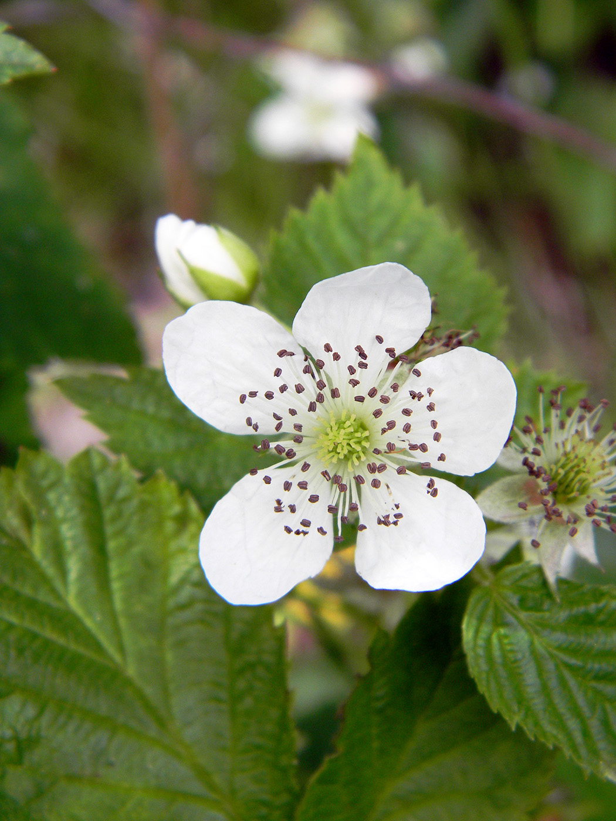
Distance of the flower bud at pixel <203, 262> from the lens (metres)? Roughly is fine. 0.08 m
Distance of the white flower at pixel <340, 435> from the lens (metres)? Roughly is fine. 0.08 m
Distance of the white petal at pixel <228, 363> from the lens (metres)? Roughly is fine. 0.08 m
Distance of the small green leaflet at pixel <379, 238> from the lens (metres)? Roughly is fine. 0.10 m
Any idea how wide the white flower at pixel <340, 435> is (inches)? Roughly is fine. 1 in
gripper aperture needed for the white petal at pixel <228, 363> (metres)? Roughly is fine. 0.01 m
